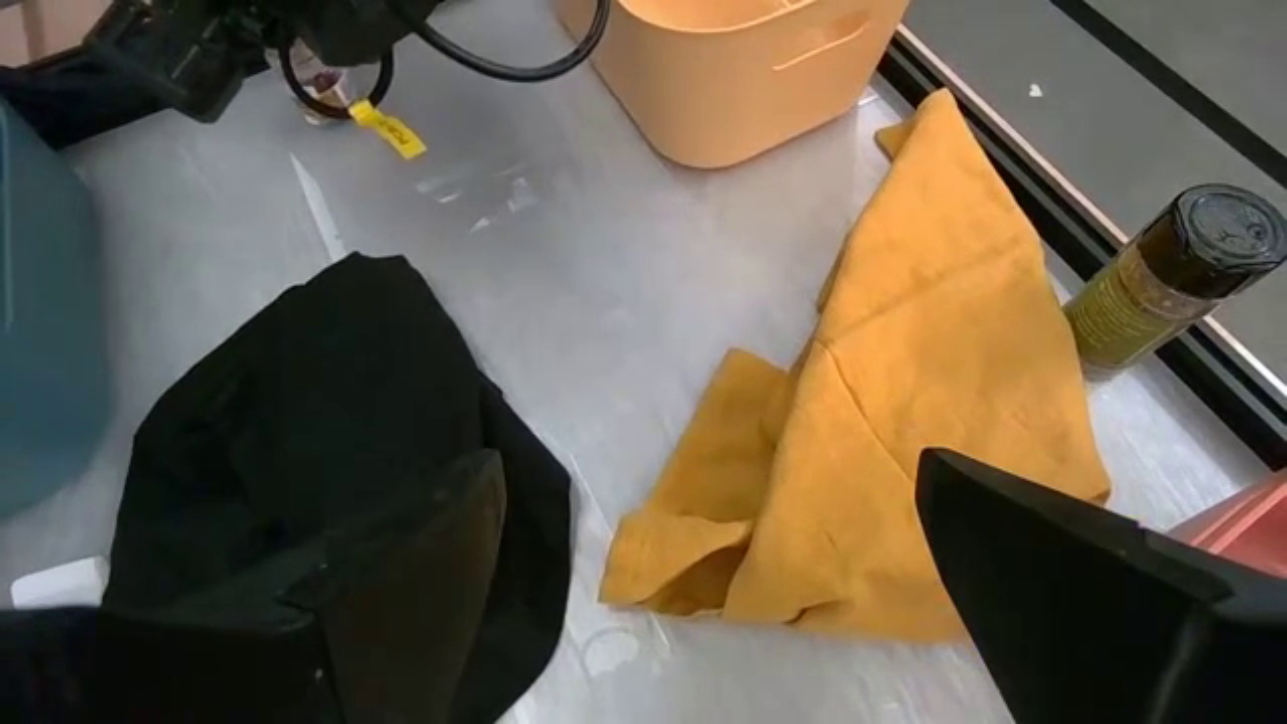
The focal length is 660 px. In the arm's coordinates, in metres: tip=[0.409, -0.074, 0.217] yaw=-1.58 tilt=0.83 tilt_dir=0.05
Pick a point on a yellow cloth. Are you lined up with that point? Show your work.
Yellow cloth: at (771, 539)
Going straight down, the gripper lands at: (708, 612)
Error right in the image: about 0.027 m
Error up in the image: about 0.025 m
Image right, in the arm's axes = (cos(yaw), sin(yaw)) = (cos(-1.58), sin(-1.58)) = (-0.009, -1.000)
Image up, in the arm's axes = (-sin(yaw), cos(yaw)) = (1.000, -0.009)
Move = error right * image right + error up * image up = 0.027 * (-0.009, -1.000) + 0.025 * (1.000, -0.009) = (0.025, -0.027) m
New position = tip + move = (0.409, -0.074) + (0.025, -0.027) = (0.434, -0.101) m
Distance to move = sqrt(0.025^2 + (-0.027)^2) = 0.037 m
Lined up (within 0.02 m)? 0.037 >= 0.02, so no
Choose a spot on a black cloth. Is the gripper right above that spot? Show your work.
Black cloth: at (342, 399)
Going straight down, the gripper lands at: (708, 612)
Error right in the image: about -0.173 m
Error up in the image: about 0.094 m
Image right, in the arm's axes = (cos(yaw), sin(yaw)) = (cos(-1.58), sin(-1.58)) = (-0.009, -1.000)
Image up, in the arm's axes = (-sin(yaw), cos(yaw)) = (1.000, -0.009)
Move = error right * image right + error up * image up = -0.173 * (-0.009, -1.000) + 0.094 * (1.000, -0.009) = (0.096, 0.172) m
New position = tip + move = (0.409, -0.074) + (0.096, 0.172) = (0.505, 0.098) m
Distance to move = sqrt(0.096^2 + 0.172^2) = 0.197 m
Lined up (within 0.02 m)? 0.197 >= 0.02, so no
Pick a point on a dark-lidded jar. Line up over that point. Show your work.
Dark-lidded jar: at (1209, 248)
Going straight down, the gripper lands at: (708, 612)
Error right in the image: about 0.202 m
Error up in the image: about 0.125 m
Image right, in the arm's axes = (cos(yaw), sin(yaw)) = (cos(-1.58), sin(-1.58)) = (-0.009, -1.000)
Image up, in the arm's axes = (-sin(yaw), cos(yaw)) = (1.000, -0.009)
Move = error right * image right + error up * image up = 0.202 * (-0.009, -1.000) + 0.125 * (1.000, -0.009) = (0.123, -0.203) m
New position = tip + move = (0.409, -0.074) + (0.123, -0.203) = (0.532, -0.277) m
Distance to move = sqrt(0.123^2 + (-0.203)^2) = 0.237 m
Already lined up (within 0.02 m)? 0.237 >= 0.02, so no
